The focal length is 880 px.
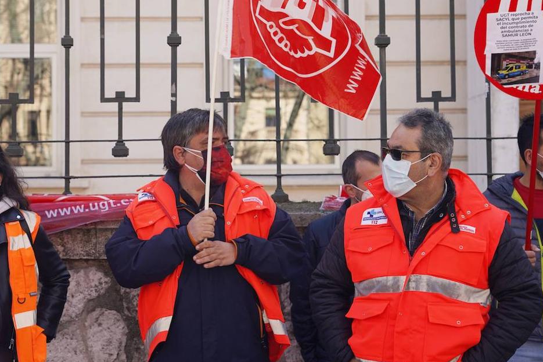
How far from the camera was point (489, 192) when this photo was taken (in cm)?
448

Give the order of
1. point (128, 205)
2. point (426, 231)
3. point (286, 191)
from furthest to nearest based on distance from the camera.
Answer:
point (286, 191)
point (128, 205)
point (426, 231)

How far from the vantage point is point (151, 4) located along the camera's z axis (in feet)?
30.4

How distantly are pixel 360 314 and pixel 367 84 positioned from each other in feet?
4.10

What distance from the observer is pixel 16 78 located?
9.63 m

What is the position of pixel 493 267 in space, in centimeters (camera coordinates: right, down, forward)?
(85, 33, 343)

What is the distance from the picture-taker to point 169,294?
3682 millimetres

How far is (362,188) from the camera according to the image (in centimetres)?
455

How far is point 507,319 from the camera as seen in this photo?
11.1 feet

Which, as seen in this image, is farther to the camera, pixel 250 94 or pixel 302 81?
pixel 250 94

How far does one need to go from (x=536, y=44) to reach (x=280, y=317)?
172cm

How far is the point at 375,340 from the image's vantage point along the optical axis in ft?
11.1

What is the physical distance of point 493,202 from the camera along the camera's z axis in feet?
14.5

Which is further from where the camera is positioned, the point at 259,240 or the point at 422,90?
the point at 422,90

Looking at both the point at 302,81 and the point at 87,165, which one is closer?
the point at 302,81

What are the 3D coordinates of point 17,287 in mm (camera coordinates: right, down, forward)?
(-1054, 443, 3653)

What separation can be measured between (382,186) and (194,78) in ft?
19.3

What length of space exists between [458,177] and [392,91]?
5721 mm

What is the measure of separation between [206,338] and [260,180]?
17.6 ft

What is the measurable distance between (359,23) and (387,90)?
0.76m

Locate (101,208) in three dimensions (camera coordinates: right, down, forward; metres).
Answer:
(-0.86, 0.14, 4.49)

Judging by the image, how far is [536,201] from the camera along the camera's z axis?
4.41 metres

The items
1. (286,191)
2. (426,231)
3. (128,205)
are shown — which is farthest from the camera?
(286,191)
